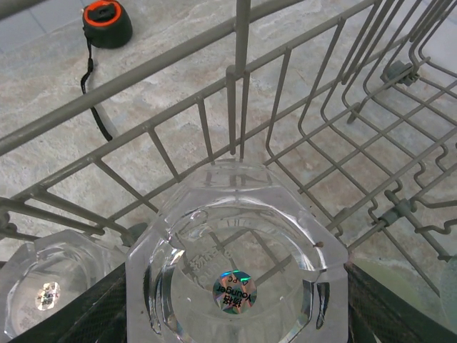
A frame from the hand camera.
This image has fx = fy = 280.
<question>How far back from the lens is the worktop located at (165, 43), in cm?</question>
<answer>I'd estimate 36.5 cm.</answer>
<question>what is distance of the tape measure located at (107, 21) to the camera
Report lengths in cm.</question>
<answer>Roughly 33.2 cm.</answer>
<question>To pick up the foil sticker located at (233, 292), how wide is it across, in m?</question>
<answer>Around 0.013 m, I'd say.</answer>
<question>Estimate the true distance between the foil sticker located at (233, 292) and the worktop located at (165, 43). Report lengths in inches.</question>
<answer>That's roughly 14.0 in.</answer>
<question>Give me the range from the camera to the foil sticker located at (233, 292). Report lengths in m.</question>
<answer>I'd estimate 0.088 m.</answer>
